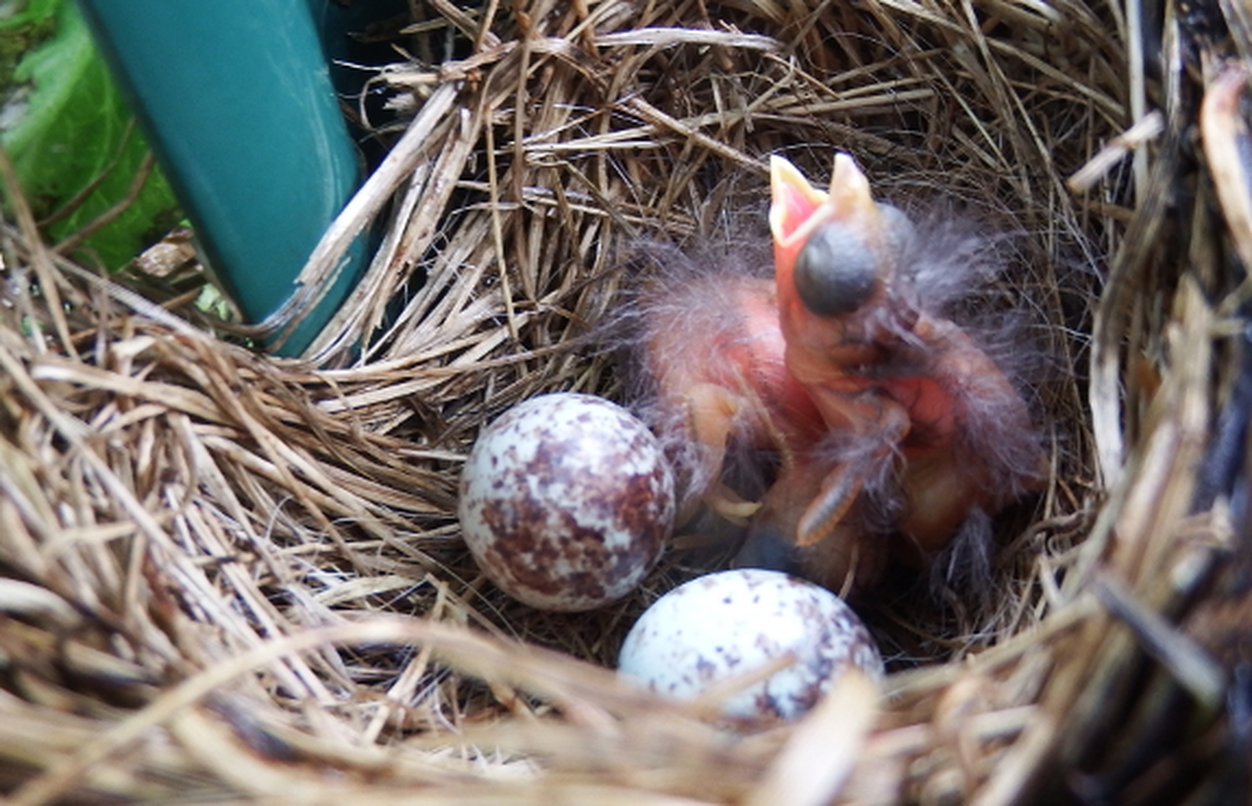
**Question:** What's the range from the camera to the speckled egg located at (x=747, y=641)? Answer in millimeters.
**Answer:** About 125 millimeters

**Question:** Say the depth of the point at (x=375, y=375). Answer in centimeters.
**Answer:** About 14.7 centimeters

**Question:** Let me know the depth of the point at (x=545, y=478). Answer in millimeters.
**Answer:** About 135 millimeters

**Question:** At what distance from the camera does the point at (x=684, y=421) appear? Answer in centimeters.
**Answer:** About 14.8 centimeters

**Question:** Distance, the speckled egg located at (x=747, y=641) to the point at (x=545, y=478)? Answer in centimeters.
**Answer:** About 2.2 centimeters

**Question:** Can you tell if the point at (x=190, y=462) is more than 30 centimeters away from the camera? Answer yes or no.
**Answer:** No

